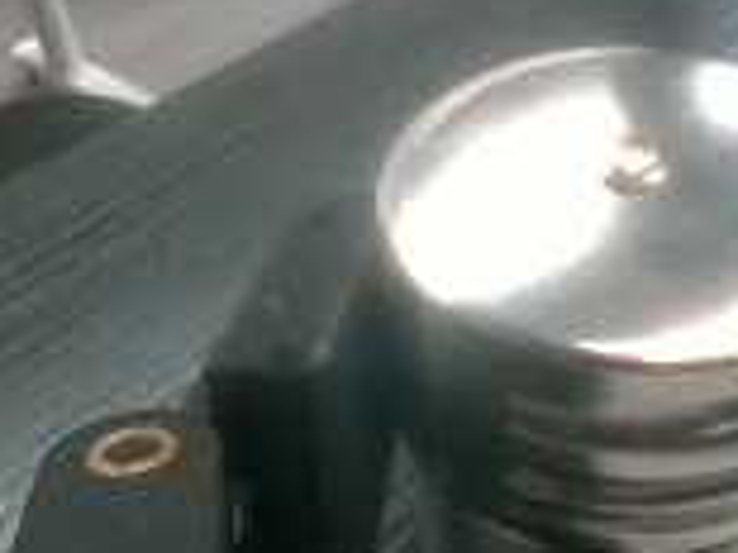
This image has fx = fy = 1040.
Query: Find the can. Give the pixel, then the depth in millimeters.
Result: (630, 212), 69 mm
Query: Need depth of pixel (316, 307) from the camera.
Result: The camera is 77 mm from pixel (316, 307).
